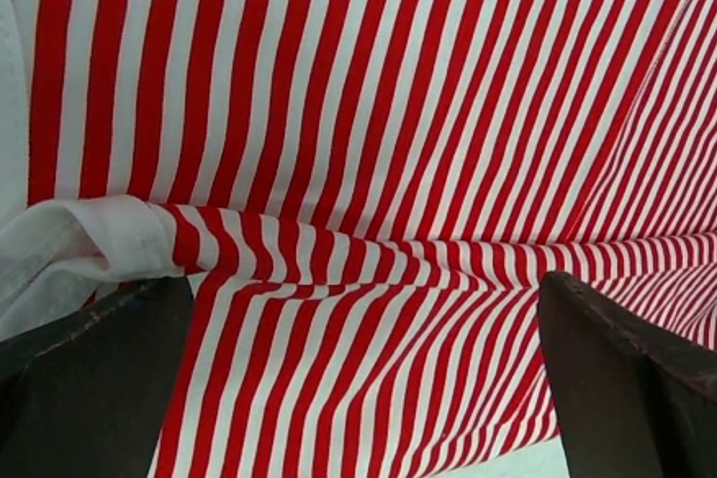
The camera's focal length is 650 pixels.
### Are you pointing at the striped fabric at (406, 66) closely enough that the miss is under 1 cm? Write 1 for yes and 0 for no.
0

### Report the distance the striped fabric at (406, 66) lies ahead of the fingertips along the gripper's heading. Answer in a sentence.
Measured along the approach axis, the fingertips are short of the striped fabric at (406, 66) by 4.8 cm.

